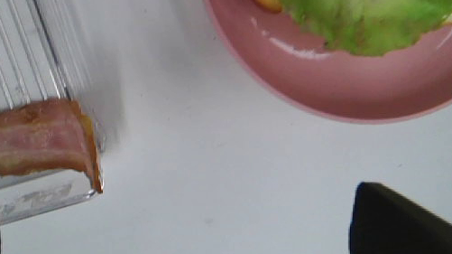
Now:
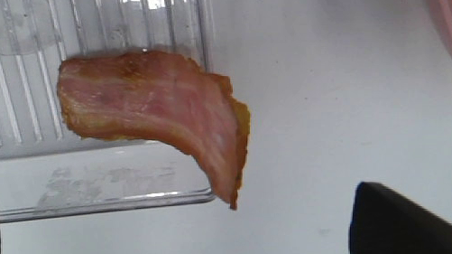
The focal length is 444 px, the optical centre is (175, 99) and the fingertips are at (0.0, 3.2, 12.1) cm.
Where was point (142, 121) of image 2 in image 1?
[46, 155]
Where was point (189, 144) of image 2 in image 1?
[81, 164]
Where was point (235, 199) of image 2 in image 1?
[98, 184]
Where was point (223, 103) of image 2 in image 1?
[76, 118]
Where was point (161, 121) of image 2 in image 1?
[61, 152]
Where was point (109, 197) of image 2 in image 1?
[20, 210]
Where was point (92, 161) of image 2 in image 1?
[10, 192]
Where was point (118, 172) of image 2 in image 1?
[30, 195]
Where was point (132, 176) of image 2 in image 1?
[39, 195]
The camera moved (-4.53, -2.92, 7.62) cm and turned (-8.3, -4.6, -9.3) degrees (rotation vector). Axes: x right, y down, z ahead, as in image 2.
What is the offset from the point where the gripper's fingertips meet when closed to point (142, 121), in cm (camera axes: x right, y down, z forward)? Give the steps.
Match in image 1: (46, 155)
Lens distortion: small
With the camera's turn undone = (46, 155) rotated by (8.3, 4.6, 9.3) degrees = (82, 72)
Parallax in x = 82 − 142 = -60 px
Pixels from centre = 82 − 175 = -93 px
Depth = (focal length × move right − pixels from centre × move ahead) ÷ parallax = (444 × (-4.53) − (-93) × 7.62) ÷ (-60) = (-2011.32 − (-708.66)) ÷ (-60) = -1302.66 ÷ (-60) = 21.7 cm
Right of the camera = (x − centre x) × depth ÷ focal length = (142 − 175) × 21.7 ÷ 444 = -1.6 cm
Down from the camera = (y − centre y) × depth ÷ focal length = (121 − 99) × 21.7 ÷ 444 = 1.1 cm
Offset = (right, down, depth) − fingertips = (-1.6, 1.1, 21.7) − (0.0, 3.2, 12.1) = (-1.6, -2.1, 9.6) cm
Between the fingers? no
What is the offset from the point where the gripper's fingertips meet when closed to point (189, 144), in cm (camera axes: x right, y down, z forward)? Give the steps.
Match in image 1: (81, 164)
Lens distortion: small
With the camera's turn undone = (81, 164) rotated by (8.3, 4.6, 9.3) degrees = (114, 86)
Parallax in x = 114 − 189 = -75 px
Pixels from centre = 114 − 175 = -61 px
Depth = (focal length × move right − pixels from centre × move ahead) ÷ parallax = (444 × (-4.53) − (-61) × 7.62) ÷ (-75) = (-2011.32 − (-464.82)) ÷ (-75) = -1546.5 ÷ (-75) = 20.6 cm
Right of the camera = (x − centre x) × depth ÷ focal length = (189 − 175) × 20.6 ÷ 444 = 0.6 cm
Down from the camera = (y − centre y) × depth ÷ focal length = (144 − 99) × 20.6 ÷ 444 = 2.1 cm
Offset = (right, down, depth) − fingertips = (0.6, 2.1, 20.6) − (0.0, 3.2, 12.1) = (0.6, -1.1, 8.5) cm
Between the fingers? no
